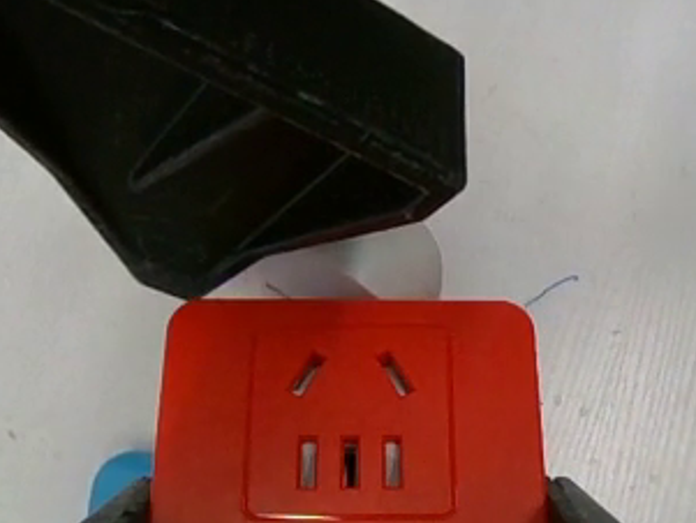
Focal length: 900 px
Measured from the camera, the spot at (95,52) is 11.4cm away.
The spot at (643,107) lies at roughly 36.0cm from the camera.
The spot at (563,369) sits 33.3cm from the camera.
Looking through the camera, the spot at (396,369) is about 14.2cm away.
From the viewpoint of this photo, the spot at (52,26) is 11.2cm away.
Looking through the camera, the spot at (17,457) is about 33.2cm away.
